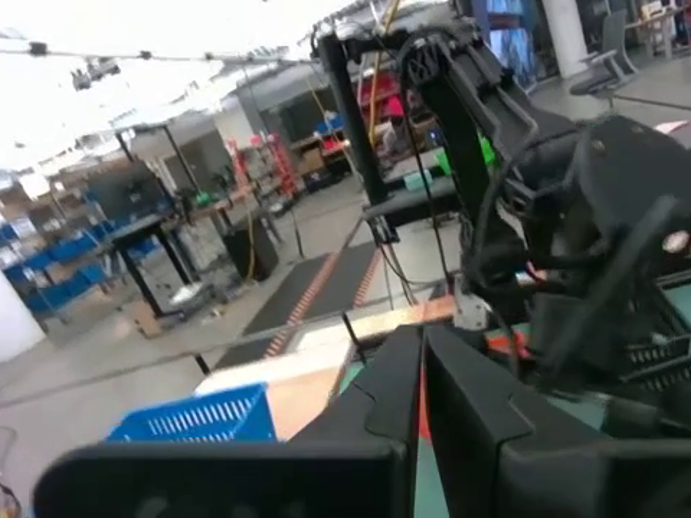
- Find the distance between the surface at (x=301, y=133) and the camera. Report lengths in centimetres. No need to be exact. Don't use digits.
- four hundred eighty-eight centimetres
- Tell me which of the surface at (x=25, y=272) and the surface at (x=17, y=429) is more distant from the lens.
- the surface at (x=25, y=272)
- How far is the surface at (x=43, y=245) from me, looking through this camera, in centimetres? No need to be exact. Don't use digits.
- four hundred sixty-six centimetres
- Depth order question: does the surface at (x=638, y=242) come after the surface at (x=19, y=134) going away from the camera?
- no
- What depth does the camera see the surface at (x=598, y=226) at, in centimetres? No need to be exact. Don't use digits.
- twenty-five centimetres
